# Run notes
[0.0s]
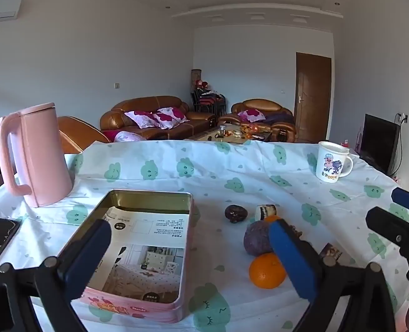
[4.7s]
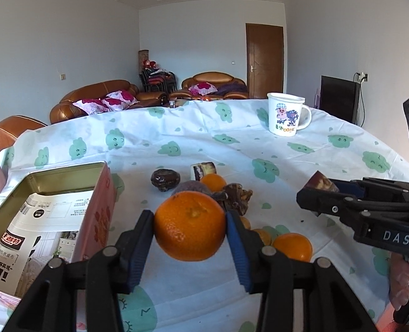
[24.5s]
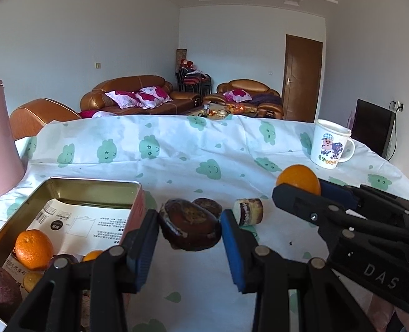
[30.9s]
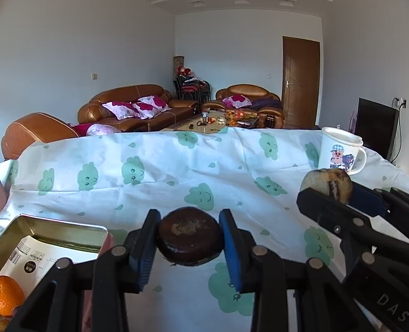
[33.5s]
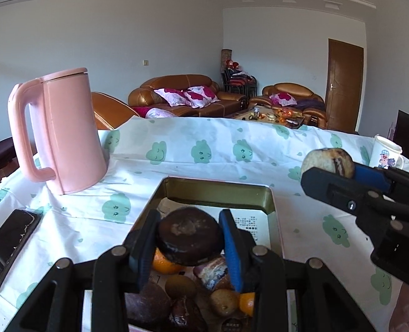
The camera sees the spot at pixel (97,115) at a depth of 1.05 m.
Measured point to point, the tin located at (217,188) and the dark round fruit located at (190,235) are 0.17 m apart.
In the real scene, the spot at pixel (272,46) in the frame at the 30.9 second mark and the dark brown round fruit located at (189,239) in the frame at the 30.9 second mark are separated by 4.65 m, point to point.
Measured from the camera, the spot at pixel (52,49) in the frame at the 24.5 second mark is 1.48 m away.
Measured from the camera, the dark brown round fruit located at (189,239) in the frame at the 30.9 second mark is 0.10 m away.
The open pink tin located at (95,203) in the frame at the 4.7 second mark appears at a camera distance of 0.16 m.
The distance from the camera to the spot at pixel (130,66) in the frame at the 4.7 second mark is 3.75 m.
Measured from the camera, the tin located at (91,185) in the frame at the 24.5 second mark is 0.21 m away.
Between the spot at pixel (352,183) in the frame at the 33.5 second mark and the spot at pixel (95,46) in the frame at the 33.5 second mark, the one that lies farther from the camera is the spot at pixel (95,46) in the frame at the 33.5 second mark.
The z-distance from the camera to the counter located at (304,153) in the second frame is 0.36 m.
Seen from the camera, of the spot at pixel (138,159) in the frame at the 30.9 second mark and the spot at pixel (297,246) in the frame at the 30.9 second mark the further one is the spot at pixel (138,159) in the frame at the 30.9 second mark.
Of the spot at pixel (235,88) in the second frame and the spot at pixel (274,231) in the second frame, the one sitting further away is the spot at pixel (235,88) in the second frame.
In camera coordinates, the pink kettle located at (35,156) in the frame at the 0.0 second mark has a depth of 0.28 m.
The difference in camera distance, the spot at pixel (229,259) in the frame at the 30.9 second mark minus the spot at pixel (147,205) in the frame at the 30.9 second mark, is -0.18 m.
